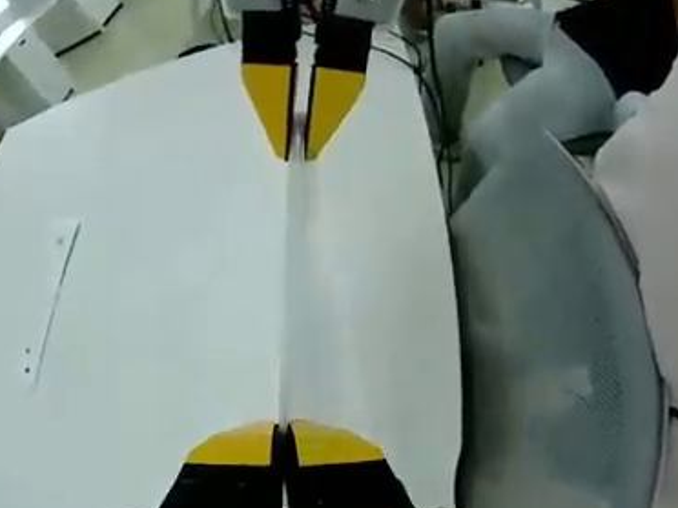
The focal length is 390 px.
closer to viewer the spot at pixel (x=101, y=172) vs the white table at (x=104, y=354) ... The white table at (x=104, y=354).
closer to viewer the spot at pixel (x=536, y=301) vs the spot at pixel (x=205, y=332) ... The spot at pixel (x=536, y=301).
closer to viewer the spot at pixel (x=496, y=255) vs the spot at pixel (x=150, y=181) ... The spot at pixel (x=496, y=255).
closer to viewer the spot at pixel (x=334, y=119) vs the spot at pixel (x=403, y=250) ... The spot at pixel (x=334, y=119).
Euclidean distance the spot at pixel (x=403, y=250) to the spot at pixel (x=496, y=255) ... 10.8cm.
